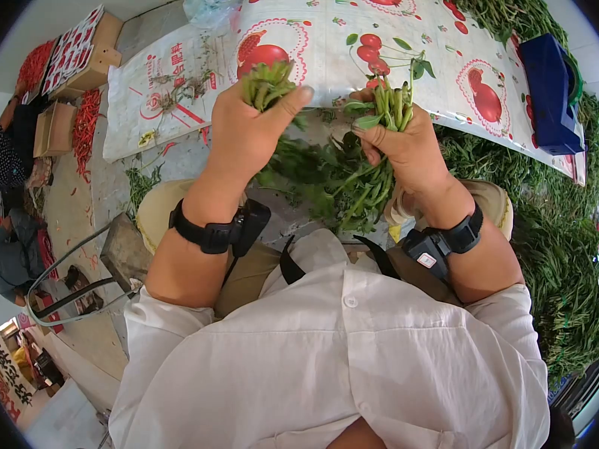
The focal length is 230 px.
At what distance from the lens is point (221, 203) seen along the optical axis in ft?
0.665

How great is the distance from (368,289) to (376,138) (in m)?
0.142

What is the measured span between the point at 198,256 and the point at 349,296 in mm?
155

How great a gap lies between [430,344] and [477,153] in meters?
0.791

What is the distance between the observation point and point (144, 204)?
0.285 metres

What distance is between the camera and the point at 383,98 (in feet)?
0.544

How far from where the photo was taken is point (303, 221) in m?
0.753

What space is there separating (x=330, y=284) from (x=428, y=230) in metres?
0.139

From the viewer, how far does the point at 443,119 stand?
214 mm

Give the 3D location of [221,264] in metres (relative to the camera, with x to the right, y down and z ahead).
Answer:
(-0.090, 0.046, 0.253)

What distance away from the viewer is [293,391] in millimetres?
131

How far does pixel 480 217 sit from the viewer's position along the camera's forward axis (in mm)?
195

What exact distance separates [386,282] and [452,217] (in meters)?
0.099

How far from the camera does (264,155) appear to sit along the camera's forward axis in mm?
188

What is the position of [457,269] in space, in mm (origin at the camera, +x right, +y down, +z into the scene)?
(193, 56, 229)

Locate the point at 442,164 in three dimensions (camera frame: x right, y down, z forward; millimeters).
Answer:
(141, -59, 190)

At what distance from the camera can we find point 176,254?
22.0 cm
